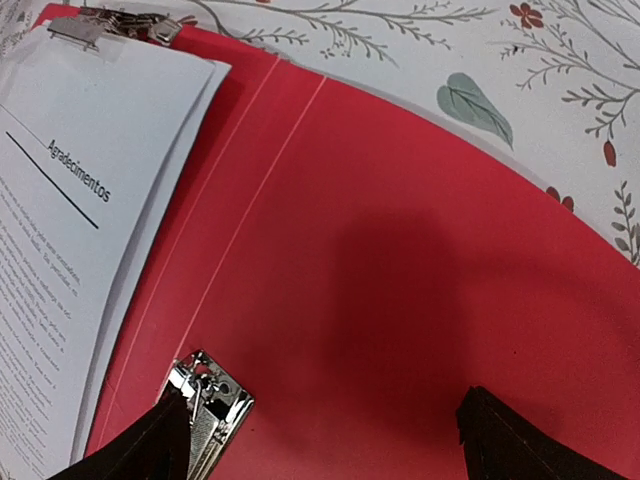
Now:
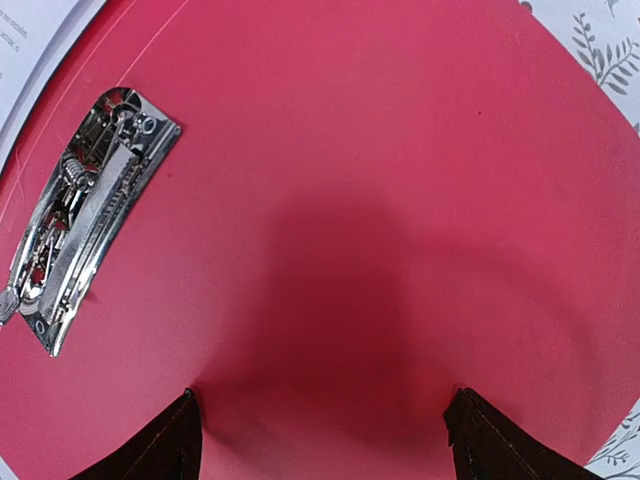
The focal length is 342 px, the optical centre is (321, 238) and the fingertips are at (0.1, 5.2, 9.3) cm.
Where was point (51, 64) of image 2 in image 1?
[119, 309]
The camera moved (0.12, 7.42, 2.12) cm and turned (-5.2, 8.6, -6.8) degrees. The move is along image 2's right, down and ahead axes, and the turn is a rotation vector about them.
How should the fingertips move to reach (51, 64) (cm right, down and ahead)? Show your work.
Match in image 1: (119, 309)
Lens distortion: too large to triangulate
Estimated depth ≈ 8.9 cm
Right of the camera ≈ -10.2 cm
Down from the camera ≈ -6.6 cm
Offset = (right, down, depth) − fingertips = (-10.2, -6.6, 8.9) − (0.1, 5.2, 9.3) = (-10.3, -11.8, -0.4) cm
Would closing now pinch that exact spot? no
